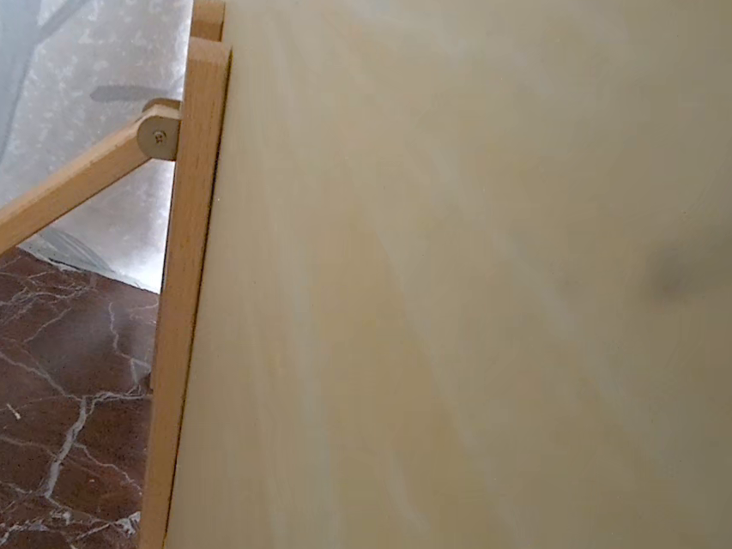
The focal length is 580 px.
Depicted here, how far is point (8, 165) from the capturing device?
16.47 inches

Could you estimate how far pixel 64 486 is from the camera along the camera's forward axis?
312 millimetres

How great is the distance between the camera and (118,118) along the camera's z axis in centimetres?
44.1

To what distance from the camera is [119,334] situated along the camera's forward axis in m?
0.436

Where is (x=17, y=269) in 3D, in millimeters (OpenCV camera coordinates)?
(-270, -4, 402)

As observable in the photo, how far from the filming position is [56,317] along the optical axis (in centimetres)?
39.9

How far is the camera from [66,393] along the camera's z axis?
35.8cm

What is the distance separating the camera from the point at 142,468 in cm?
36.4

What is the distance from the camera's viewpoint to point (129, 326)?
451mm

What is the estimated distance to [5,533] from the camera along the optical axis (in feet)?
0.878

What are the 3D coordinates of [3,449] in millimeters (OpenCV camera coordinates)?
(-212, 97, 299)
